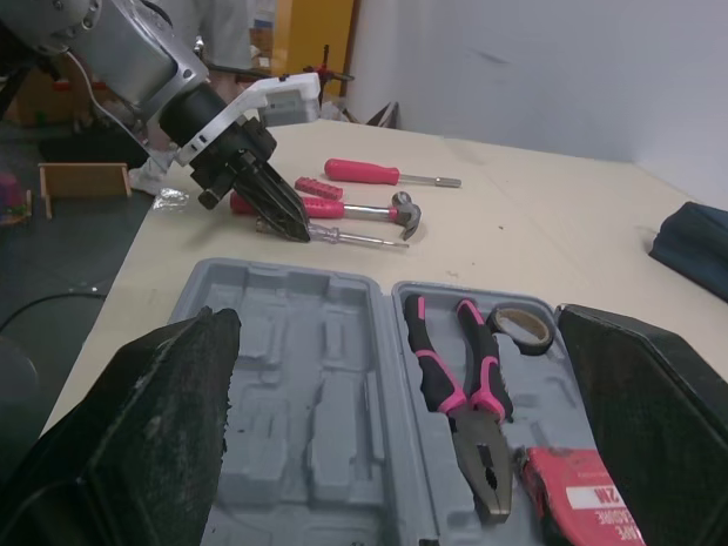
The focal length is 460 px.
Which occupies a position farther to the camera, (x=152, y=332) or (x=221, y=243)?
(x=221, y=243)

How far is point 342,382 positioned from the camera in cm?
24.0

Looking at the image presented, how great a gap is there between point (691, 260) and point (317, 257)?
38.5 centimetres

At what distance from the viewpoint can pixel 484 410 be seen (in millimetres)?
241

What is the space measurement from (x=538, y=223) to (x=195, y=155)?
1.210ft

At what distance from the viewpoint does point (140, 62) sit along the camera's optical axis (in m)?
0.310

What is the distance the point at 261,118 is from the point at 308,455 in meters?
0.261

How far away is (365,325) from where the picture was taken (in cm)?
28.9

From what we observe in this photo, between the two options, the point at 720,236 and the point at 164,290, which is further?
the point at 720,236

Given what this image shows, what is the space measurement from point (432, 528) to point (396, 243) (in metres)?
0.262

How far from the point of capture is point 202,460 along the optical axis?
0.249ft

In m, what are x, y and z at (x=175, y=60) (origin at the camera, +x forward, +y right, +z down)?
(0.318, -0.129, -0.145)

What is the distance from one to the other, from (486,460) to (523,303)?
0.149 metres

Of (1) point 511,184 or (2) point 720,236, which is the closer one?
(2) point 720,236

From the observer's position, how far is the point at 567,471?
0.209m

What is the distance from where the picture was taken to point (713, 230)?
1.487 feet

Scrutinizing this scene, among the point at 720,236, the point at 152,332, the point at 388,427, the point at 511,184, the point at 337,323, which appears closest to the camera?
the point at 152,332

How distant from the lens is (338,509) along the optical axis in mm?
189

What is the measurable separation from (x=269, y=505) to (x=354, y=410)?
2.30 inches

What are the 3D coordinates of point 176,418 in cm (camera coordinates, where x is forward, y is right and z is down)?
(6.8, -2.7, 2.1)

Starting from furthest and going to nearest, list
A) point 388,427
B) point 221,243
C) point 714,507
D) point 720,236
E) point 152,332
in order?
point 720,236
point 221,243
point 388,427
point 152,332
point 714,507

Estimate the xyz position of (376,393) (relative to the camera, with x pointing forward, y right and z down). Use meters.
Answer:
(0.239, 0.006, 0.062)

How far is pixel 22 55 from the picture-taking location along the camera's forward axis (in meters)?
0.298
